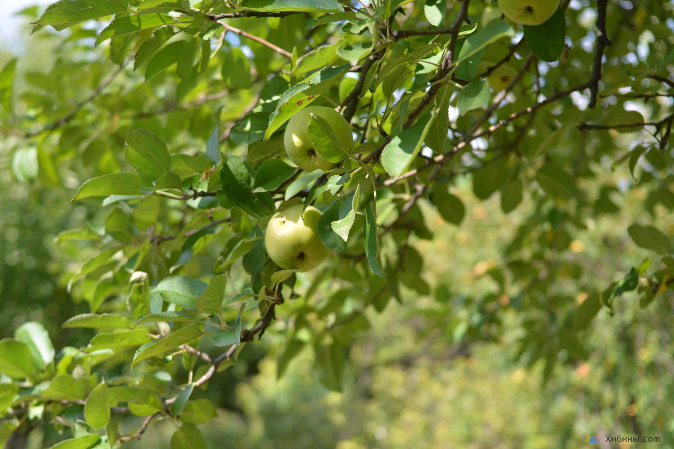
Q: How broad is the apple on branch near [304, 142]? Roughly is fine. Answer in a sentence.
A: In reality, the apple on branch near [304, 142] is 59 mm wide.
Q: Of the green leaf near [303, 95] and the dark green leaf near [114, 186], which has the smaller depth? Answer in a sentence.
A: Of the two, the green leaf near [303, 95] and the dark green leaf near [114, 186], the one nearest the camera is the green leaf.
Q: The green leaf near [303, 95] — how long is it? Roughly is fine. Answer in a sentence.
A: Judging from the image, the green leaf near [303, 95] is about 89 mm long.
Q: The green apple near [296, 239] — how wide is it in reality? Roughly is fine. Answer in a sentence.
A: To grasp the green apple near [296, 239], the gripper must open about 58 mm.
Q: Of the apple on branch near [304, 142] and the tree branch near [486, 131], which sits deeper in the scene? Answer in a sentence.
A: Of the apple on branch near [304, 142] and the tree branch near [486, 131], the camera is farther from the tree branch.
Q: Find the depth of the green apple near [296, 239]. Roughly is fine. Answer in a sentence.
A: The camera depth at the green apple near [296, 239] is 471 mm.
